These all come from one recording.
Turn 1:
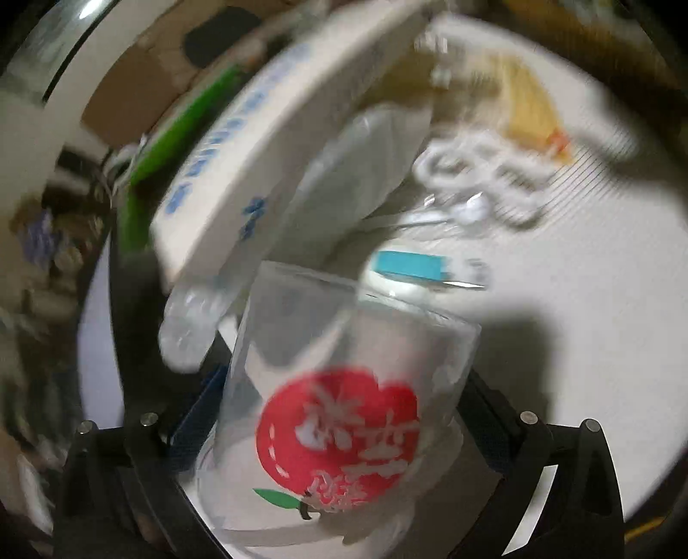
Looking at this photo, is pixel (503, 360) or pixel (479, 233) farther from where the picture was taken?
Comparing pixel (479, 233) and pixel (503, 360), the more distant object is pixel (479, 233).
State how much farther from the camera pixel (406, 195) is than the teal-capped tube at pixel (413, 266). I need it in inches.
With the teal-capped tube at pixel (413, 266) set to zero depth, pixel (406, 195) sits at 1.0 in.
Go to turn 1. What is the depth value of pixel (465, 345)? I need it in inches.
The range from the camera to pixel (465, 345) is 3.7 in.
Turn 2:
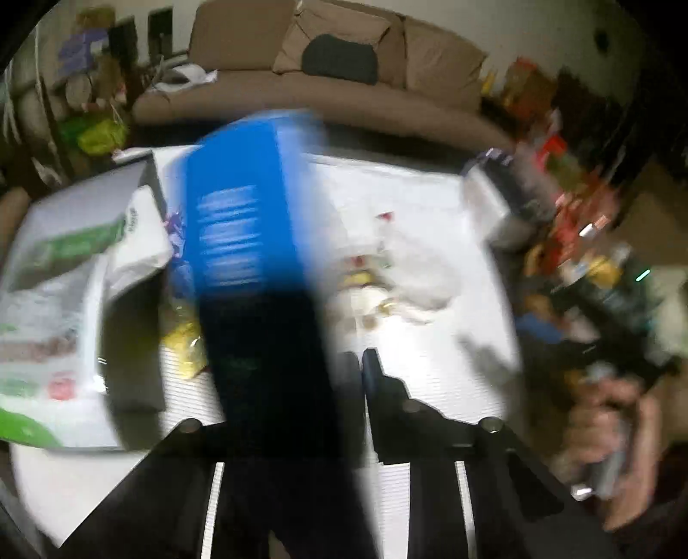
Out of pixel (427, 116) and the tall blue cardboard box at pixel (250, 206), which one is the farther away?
For pixel (427, 116) versus the tall blue cardboard box at pixel (250, 206), the deeper object is pixel (427, 116).
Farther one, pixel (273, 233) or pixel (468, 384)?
Given pixel (273, 233) and pixel (468, 384), the farther one from the lens is pixel (468, 384).
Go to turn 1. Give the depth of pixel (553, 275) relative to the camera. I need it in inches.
The camera is separated from pixel (553, 275) by 5.2 in.
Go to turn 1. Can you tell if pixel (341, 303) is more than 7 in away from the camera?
no
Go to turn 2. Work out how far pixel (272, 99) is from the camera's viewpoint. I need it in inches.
Seen from the camera, pixel (272, 99) lies at a depth of 32.2 in.
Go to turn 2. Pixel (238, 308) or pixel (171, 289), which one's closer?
Weighing pixel (171, 289) against pixel (238, 308) for camera distance, the nearer is pixel (238, 308).
